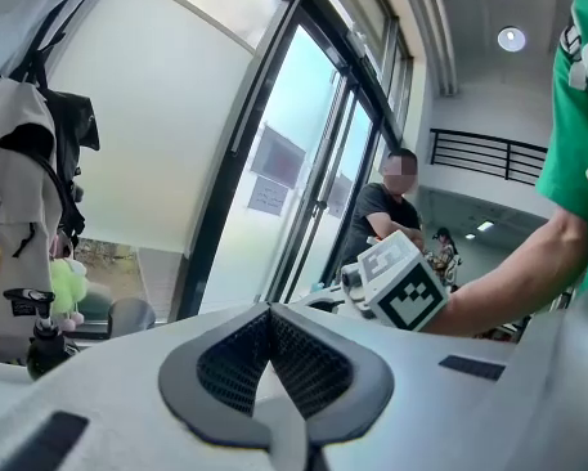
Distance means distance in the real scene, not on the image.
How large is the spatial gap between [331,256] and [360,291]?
2.015m

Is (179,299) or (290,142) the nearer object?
(179,299)

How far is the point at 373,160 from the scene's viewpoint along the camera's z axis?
2.133 metres

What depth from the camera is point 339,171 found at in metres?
1.763

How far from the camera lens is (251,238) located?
1.297 meters

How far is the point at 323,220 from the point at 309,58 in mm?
1366

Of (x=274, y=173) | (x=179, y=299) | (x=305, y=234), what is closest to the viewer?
(x=179, y=299)

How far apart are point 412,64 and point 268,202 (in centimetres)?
399.6

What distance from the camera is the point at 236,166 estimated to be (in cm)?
96.4

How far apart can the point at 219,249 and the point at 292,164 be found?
0.767 metres

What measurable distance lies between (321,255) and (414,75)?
362.8cm

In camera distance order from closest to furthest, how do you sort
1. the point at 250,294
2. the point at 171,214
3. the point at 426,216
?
the point at 171,214
the point at 250,294
the point at 426,216

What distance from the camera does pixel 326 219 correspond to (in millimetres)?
1851

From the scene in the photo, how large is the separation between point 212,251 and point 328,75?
1.620 m

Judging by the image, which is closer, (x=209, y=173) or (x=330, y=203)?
(x=209, y=173)

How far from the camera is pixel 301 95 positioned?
3.804ft

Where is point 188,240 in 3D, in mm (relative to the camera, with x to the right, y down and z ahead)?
(-572, 36, 969)

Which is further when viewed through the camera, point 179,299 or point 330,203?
point 330,203

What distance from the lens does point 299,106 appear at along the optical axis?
117.6cm

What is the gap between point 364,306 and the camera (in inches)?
7.41

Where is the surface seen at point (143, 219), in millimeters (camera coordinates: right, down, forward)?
(-709, -58, 757)

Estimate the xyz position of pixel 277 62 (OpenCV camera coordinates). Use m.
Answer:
(-0.072, -1.037, 0.897)

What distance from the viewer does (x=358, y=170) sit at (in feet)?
6.744
